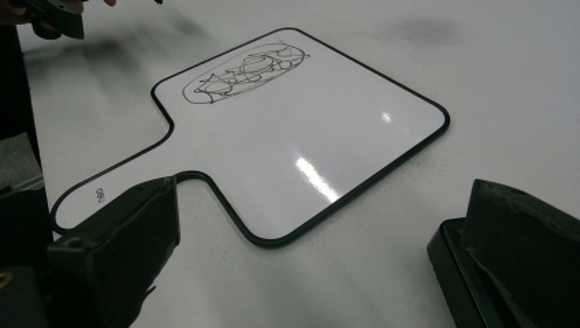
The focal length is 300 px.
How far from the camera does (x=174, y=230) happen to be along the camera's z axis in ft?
0.272

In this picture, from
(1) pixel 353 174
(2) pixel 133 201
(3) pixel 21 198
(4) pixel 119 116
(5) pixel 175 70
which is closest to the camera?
(2) pixel 133 201

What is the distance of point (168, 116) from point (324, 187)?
0.144 metres

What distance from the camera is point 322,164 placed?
188 millimetres

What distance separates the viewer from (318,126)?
8.30 inches

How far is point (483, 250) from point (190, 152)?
0.180m

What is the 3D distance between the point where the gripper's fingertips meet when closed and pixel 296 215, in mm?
58

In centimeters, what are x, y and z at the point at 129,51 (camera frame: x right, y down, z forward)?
(-18.1, -12.7, 33.4)

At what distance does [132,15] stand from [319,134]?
356 mm

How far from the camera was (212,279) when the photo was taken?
0.152 meters

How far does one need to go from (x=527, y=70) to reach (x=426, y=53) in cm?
7.7

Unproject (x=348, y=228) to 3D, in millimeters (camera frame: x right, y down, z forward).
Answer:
(32, 35, 161)

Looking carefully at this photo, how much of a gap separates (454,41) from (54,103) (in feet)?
1.246

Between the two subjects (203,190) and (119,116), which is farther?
(119,116)

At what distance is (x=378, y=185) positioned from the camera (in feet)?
0.582

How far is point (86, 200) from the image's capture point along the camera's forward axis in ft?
0.628

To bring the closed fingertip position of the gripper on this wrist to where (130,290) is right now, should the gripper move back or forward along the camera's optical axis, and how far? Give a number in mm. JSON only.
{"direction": "back", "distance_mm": 47}

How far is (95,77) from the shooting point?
0.304 meters

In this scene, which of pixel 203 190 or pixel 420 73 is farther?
pixel 420 73

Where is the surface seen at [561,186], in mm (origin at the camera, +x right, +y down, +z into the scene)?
(152, 13, 165)

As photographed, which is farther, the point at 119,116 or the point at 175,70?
the point at 175,70

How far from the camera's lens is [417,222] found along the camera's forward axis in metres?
0.159

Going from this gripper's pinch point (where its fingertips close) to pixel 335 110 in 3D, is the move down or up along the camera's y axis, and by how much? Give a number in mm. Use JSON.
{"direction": "up", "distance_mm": 46}

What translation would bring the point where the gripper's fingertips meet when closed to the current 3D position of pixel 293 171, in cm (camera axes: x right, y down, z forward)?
(-0.6, -0.2, 7.5)

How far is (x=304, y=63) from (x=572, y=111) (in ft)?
0.648

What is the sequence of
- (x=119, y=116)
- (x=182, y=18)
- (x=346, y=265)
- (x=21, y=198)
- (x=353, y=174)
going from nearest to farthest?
(x=346, y=265)
(x=353, y=174)
(x=21, y=198)
(x=119, y=116)
(x=182, y=18)

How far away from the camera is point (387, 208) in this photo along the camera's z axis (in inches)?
6.57
